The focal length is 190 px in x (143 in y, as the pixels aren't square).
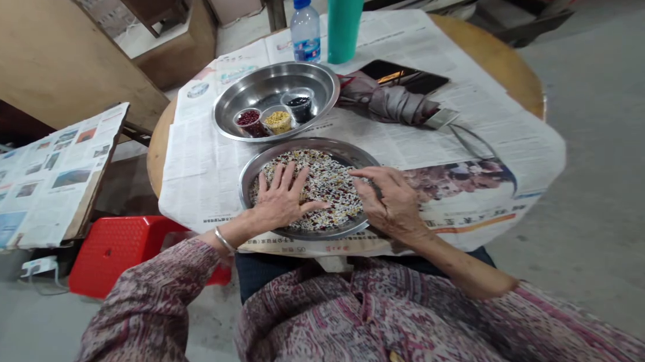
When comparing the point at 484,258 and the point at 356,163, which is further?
the point at 484,258

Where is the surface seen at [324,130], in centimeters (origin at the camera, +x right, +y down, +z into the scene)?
(0.2, -14.4, 42.9)

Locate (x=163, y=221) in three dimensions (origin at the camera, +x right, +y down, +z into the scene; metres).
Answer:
(-0.472, 0.176, 0.448)

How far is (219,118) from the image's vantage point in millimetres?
388

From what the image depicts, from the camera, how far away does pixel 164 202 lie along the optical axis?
1.199 ft

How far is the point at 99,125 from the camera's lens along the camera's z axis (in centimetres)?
59.1

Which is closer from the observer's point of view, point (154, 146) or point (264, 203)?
point (264, 203)

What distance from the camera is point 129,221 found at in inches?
16.75

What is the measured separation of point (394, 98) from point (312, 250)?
0.375m

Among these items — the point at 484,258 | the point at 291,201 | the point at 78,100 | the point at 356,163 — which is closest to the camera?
the point at 291,201

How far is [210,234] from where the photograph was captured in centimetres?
23.4

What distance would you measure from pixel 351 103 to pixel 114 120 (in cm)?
108.5

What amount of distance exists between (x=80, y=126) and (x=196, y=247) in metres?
1.343

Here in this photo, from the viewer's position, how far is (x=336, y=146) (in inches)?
15.09

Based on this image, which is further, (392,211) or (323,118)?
(323,118)

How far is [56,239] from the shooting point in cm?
35.6

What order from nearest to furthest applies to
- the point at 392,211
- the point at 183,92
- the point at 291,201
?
the point at 392,211
the point at 291,201
the point at 183,92

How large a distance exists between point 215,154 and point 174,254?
319mm

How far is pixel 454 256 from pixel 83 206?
3.297 feet

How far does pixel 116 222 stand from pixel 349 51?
3.069ft

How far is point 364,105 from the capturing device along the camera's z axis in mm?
421

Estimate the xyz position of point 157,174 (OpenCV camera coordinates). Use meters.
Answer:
(-0.453, -0.021, 0.401)

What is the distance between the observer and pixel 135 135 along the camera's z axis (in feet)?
2.745
